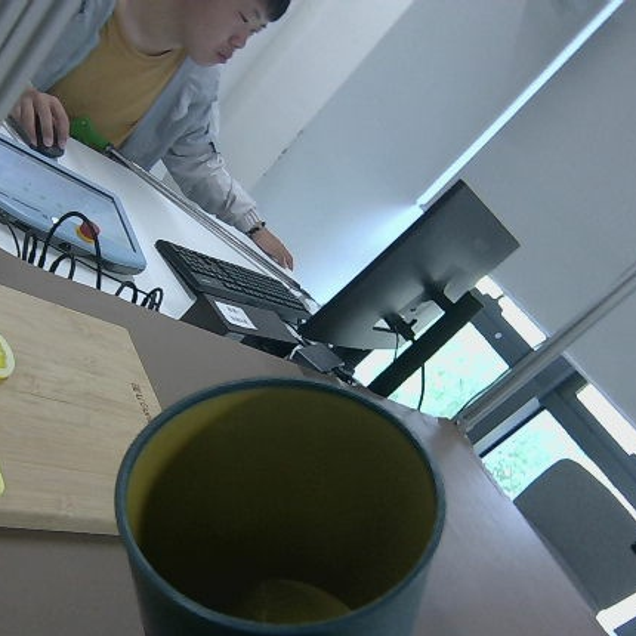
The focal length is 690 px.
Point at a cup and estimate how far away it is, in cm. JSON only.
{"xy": [280, 506], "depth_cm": 20.4}
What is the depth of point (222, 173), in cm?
176.3
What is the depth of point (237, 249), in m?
1.648
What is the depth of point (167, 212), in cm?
147.7
